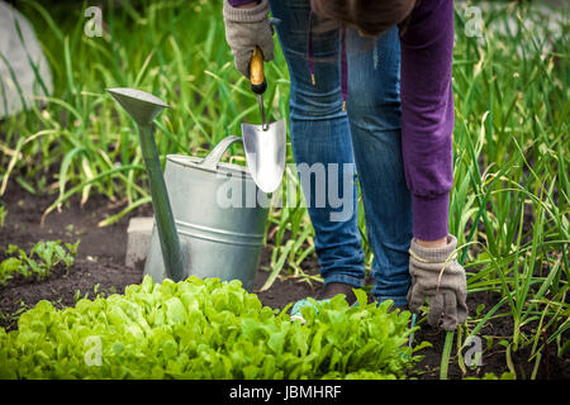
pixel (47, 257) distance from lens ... 208 cm
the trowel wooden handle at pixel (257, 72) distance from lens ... 176 cm
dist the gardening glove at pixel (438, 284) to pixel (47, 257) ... 87 cm
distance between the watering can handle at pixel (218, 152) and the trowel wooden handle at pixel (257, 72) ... 21 cm
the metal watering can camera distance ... 194 cm
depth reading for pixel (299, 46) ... 178 cm
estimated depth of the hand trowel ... 185 cm
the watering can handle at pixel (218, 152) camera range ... 191 cm
